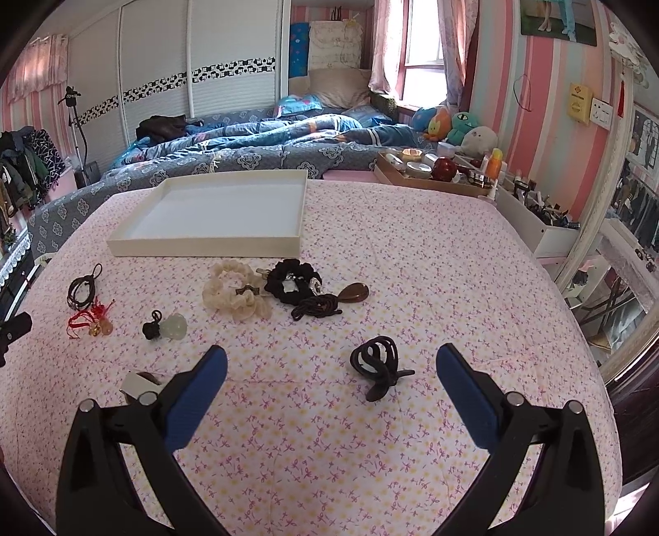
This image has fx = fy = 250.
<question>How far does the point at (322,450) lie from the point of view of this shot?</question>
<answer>I'd estimate 16.4 cm.</answer>
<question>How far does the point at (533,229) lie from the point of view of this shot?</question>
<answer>I'd estimate 50.5 cm.</answer>
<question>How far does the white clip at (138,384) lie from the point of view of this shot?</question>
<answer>I'd estimate 15.3 cm.</answer>
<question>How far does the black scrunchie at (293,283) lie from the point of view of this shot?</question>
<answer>I'd estimate 29.7 cm.</answer>
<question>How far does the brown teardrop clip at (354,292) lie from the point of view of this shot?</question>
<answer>I'd estimate 28.5 cm.</answer>
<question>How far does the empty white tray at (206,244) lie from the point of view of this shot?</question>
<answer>I'd estimate 30.8 cm.</answer>
